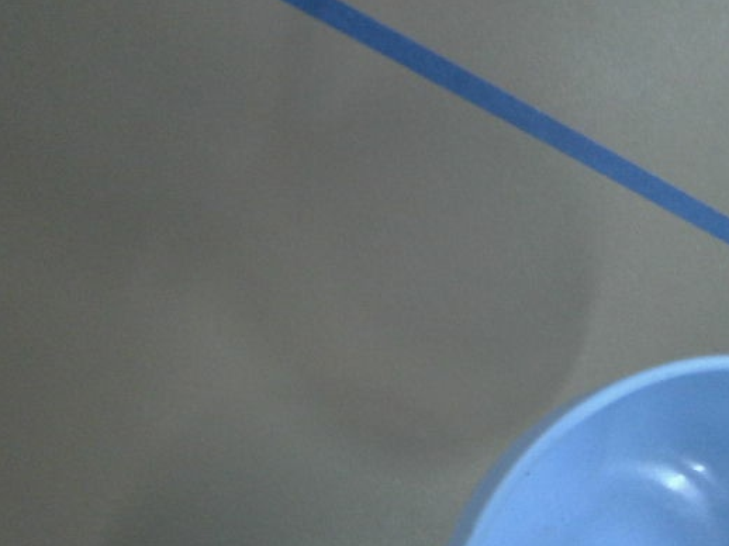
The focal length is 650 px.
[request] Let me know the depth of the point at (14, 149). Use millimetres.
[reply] 217 millimetres
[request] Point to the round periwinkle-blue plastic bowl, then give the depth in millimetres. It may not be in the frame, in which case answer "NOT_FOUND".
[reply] (663, 517), 193 millimetres
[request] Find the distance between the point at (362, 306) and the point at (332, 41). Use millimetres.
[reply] 94 millimetres
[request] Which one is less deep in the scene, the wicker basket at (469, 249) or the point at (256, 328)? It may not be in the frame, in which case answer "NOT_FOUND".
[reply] NOT_FOUND
